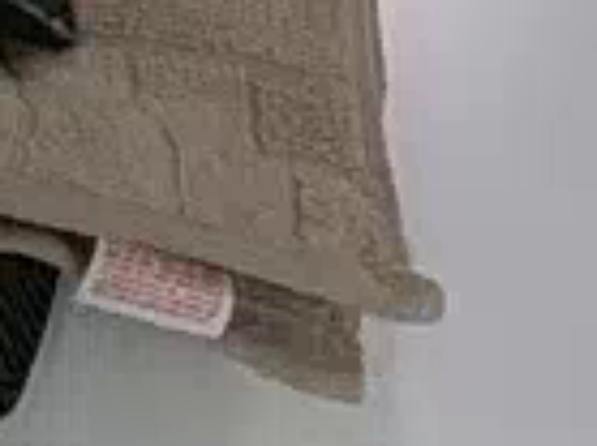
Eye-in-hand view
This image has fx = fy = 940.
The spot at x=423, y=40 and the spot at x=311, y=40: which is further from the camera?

The spot at x=423, y=40

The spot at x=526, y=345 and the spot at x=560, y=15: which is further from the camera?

The spot at x=560, y=15

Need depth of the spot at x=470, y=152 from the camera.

Roughly 0.276m

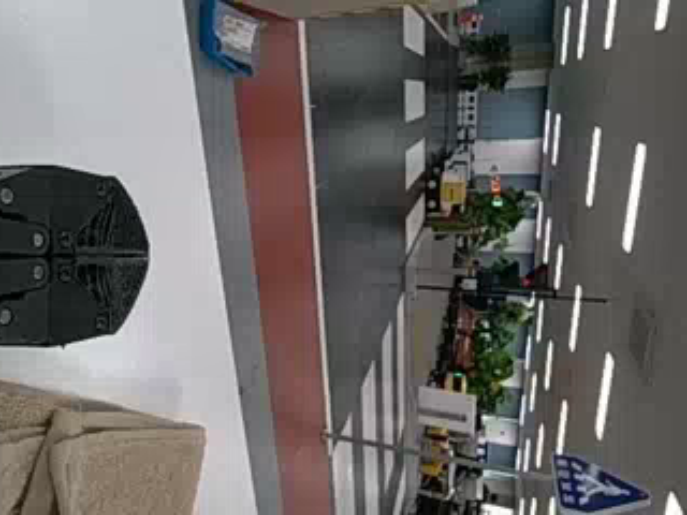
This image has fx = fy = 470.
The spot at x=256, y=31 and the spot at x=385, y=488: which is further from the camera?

The spot at x=385, y=488

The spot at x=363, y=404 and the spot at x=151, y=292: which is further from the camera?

The spot at x=363, y=404

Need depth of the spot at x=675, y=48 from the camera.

Roughly 4.787m

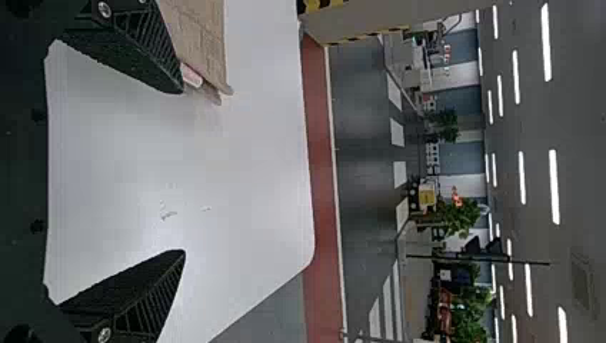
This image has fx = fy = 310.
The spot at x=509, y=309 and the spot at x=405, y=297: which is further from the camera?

The spot at x=509, y=309

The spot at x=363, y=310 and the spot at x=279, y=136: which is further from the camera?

The spot at x=363, y=310

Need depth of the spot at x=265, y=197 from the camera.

Roughly 0.436m

